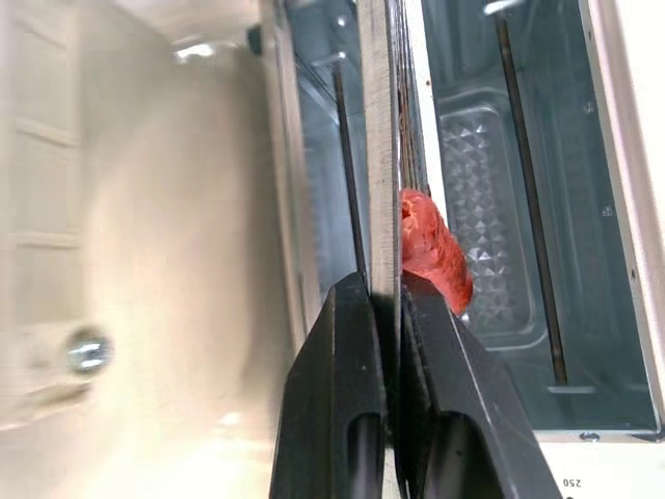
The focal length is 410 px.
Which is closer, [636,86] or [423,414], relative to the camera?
[423,414]

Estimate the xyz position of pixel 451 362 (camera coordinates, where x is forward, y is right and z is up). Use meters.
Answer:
(0.062, 0.019, -0.017)

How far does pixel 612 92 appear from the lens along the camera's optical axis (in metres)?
0.18

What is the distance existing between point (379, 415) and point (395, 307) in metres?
0.02

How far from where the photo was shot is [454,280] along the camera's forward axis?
0.378 ft

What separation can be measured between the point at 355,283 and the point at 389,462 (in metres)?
0.03

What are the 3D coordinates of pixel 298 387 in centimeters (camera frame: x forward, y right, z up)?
(6.3, -0.4, -2.1)

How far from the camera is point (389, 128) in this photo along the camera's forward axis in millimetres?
72

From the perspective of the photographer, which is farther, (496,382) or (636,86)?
(636,86)

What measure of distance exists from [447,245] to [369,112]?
0.161 ft

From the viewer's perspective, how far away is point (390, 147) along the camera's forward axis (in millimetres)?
72

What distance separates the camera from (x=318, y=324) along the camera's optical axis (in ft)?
0.24

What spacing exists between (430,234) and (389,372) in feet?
0.13

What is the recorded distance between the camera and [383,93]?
0.239 feet

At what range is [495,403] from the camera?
58mm

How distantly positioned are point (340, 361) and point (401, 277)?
2.0 centimetres

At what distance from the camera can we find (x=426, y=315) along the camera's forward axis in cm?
6.8

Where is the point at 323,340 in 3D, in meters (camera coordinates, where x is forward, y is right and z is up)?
(0.068, -0.001, -0.015)

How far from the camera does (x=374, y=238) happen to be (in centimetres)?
7.4
